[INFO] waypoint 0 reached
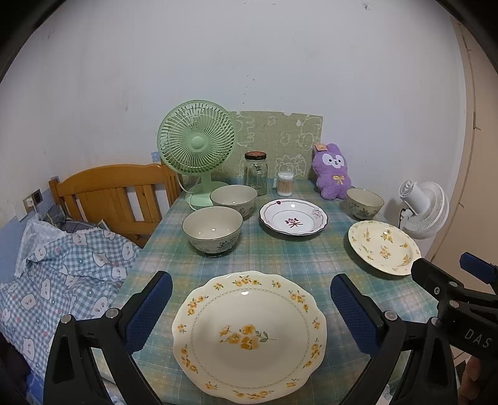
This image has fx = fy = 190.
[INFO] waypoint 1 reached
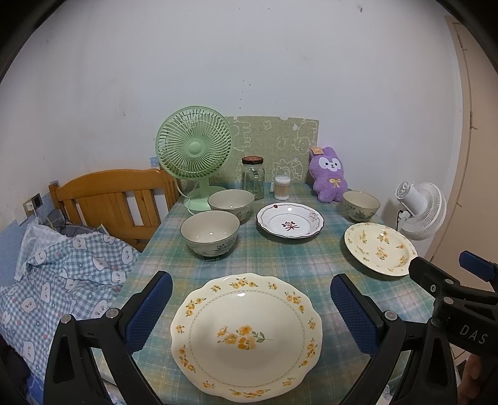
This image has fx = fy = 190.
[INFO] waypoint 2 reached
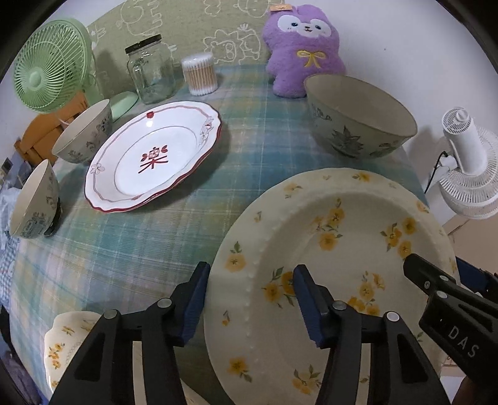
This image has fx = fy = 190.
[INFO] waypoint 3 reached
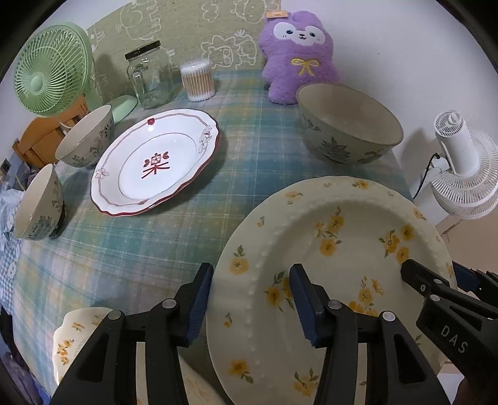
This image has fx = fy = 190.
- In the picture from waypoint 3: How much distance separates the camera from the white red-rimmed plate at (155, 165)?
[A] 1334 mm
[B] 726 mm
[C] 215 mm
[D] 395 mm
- C
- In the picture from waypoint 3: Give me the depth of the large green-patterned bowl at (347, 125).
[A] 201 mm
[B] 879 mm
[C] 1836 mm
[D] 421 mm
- A
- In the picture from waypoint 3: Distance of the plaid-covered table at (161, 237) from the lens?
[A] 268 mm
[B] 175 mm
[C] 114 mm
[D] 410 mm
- B
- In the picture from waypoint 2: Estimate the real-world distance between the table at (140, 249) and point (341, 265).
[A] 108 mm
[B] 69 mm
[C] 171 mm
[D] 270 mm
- C
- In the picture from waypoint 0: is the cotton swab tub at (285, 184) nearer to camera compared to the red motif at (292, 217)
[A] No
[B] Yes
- A
